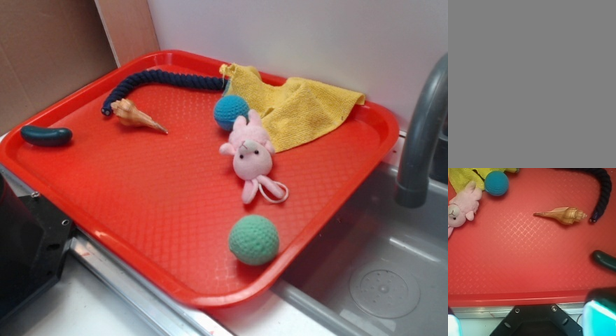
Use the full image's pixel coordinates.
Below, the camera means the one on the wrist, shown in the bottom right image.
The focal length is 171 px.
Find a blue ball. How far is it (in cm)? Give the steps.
Position in the image: (496, 182)
Edge pixels: (496, 171), (496, 196)
Size in the image = 196 - 171 = 25 px
Real size ≈ 3.8 cm
Depth = focal length * real size / size in the image = 171 * 3.8 / 25 = 26.0 cm
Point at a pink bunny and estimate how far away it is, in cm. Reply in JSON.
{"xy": [458, 213], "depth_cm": 26.7}
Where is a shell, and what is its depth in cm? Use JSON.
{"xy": [565, 215], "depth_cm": 27.6}
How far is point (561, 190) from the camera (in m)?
0.301
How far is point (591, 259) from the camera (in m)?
0.291
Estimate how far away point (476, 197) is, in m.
0.275
